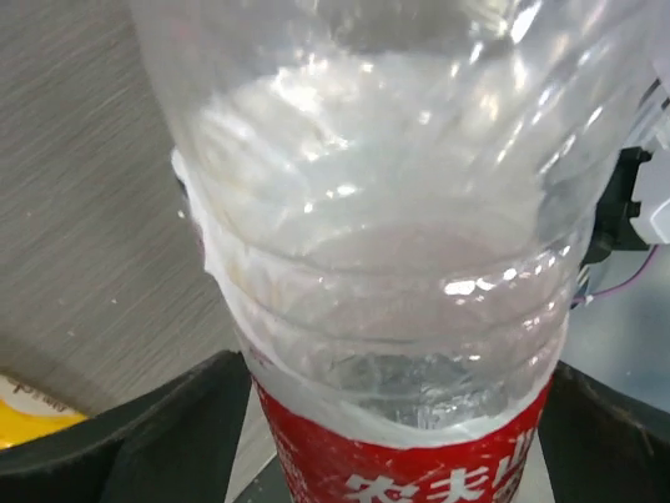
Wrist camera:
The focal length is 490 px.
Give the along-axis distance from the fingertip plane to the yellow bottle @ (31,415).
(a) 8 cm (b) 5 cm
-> b
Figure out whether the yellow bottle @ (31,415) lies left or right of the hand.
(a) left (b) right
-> a
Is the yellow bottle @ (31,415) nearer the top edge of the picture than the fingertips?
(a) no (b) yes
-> a
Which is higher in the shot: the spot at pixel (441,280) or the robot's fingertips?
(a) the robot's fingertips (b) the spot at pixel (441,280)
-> b
